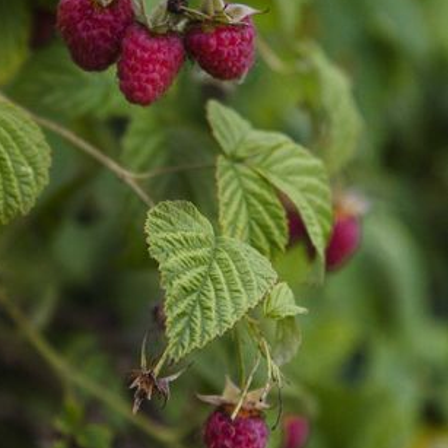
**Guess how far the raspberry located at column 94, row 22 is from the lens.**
412 mm

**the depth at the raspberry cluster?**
407 mm

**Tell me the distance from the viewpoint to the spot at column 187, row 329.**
389 mm

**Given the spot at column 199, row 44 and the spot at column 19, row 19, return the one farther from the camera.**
The spot at column 19, row 19

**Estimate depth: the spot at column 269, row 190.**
443 mm

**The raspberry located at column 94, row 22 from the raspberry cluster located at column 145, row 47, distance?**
13 mm

